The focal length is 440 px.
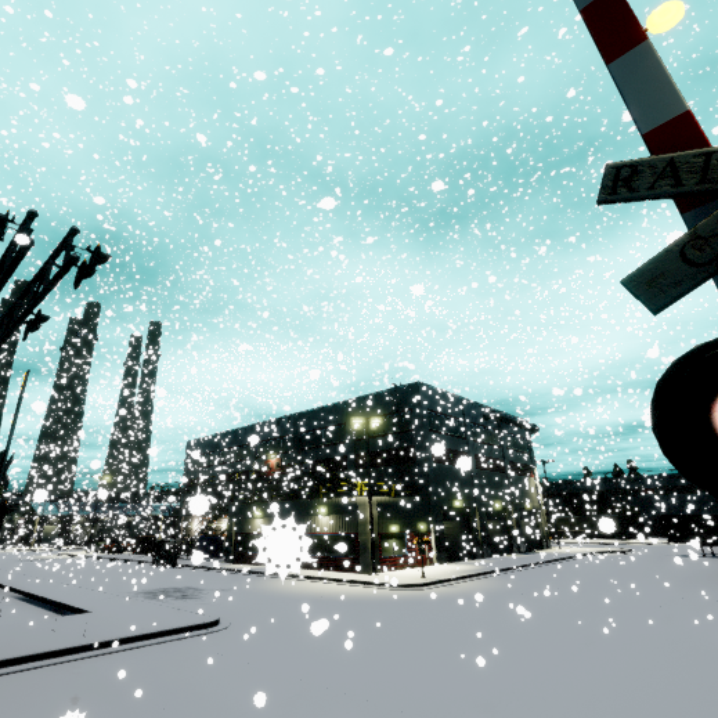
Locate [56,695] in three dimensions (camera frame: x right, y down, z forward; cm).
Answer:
(-663, 731, 936)

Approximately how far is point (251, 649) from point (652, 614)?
1496 cm

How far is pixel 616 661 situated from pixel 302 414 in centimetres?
4019

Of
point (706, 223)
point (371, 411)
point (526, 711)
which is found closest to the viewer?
point (706, 223)

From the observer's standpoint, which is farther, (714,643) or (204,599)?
(204,599)

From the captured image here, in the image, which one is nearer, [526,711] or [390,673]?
[526,711]

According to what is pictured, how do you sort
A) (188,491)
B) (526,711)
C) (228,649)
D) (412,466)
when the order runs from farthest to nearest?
1. (188,491)
2. (412,466)
3. (228,649)
4. (526,711)

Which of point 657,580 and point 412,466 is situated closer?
point 657,580

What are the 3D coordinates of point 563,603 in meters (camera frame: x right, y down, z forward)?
(8.70, 10.56, 20.19)

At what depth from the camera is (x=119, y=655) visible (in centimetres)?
1234

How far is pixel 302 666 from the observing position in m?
11.5

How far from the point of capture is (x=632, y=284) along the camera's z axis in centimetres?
252

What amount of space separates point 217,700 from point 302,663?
3.04 meters

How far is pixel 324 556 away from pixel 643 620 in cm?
2105

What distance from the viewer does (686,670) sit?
11.4m

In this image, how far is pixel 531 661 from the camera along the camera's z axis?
11.9 meters

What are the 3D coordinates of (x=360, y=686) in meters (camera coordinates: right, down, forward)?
(-0.03, 7.26, 10.06)

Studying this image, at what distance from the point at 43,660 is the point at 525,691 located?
12.1m

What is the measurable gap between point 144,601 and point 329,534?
15.6 meters

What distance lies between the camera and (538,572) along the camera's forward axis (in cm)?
3263

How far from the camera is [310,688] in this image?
32.6 ft

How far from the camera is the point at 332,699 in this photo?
9.34 metres

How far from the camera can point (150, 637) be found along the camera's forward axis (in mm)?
13710
